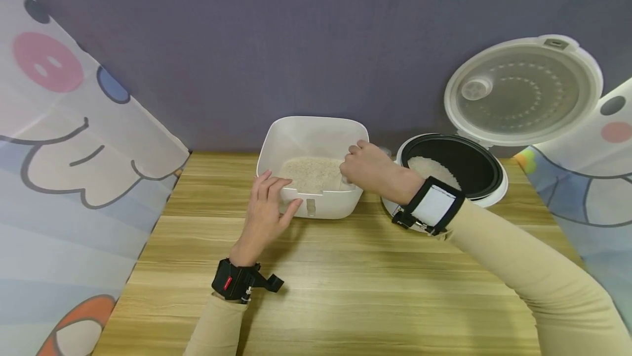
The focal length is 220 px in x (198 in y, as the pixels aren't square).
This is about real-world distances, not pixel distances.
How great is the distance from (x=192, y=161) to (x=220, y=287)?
0.459 meters

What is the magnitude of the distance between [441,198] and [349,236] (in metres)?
0.292

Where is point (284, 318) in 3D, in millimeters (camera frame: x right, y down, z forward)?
(-65, 303, 435)

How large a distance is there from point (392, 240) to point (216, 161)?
1.802 feet

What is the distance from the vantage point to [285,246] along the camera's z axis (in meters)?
0.525

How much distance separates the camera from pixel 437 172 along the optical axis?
52.1 cm

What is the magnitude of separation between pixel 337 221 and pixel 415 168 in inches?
9.08

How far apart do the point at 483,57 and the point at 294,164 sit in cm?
46.0

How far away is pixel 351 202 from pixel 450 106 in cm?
30.4

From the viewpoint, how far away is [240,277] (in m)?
0.368

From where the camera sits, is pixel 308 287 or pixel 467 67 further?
pixel 308 287

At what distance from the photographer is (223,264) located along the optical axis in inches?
15.13

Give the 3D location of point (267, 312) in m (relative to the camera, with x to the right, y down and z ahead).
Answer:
(-0.101, 0.294, 0.440)

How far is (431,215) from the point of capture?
27.7cm

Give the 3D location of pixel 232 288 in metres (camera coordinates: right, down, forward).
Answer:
(-0.140, 0.200, 0.362)

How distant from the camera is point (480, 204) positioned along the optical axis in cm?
38.7

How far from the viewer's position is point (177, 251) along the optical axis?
511mm

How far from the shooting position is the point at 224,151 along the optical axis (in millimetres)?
711

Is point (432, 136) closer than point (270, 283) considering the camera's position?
No

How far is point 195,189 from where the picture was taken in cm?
60.4
